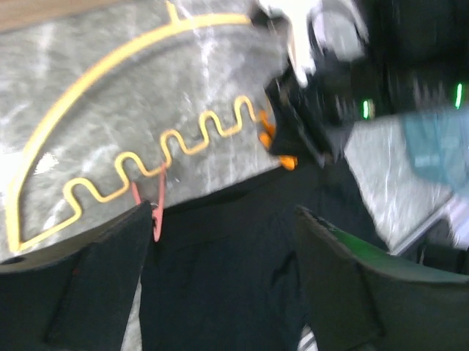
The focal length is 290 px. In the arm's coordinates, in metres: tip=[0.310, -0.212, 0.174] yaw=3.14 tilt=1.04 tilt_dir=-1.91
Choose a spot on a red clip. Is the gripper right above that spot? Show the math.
Red clip: at (157, 215)
Spot straight below the gripper: (150, 203)
Error right in the picture ≈ 0.006 m
Error up in the picture ≈ -0.012 m
Picture right, in the arm's axes = (cos(yaw), sin(yaw)) = (cos(3.14), sin(3.14)) = (-1.000, 0.002)
Picture up, in the arm's axes = (-sin(yaw), cos(yaw)) = (-0.002, -1.000)
Move = error right * picture right + error up * picture up = 0.006 * (-1.000, 0.002) + (-0.012) * (-0.002, -1.000) = (-0.006, 0.012) m
Target = tip + move = (0.310, -0.212) + (-0.006, 0.012) = (0.304, -0.200) m
Length of the move = sqrt((-0.006)^2 + 0.012^2) = 0.013 m
Lined up (within 0.02 m)? 0.013 < 0.02, so yes
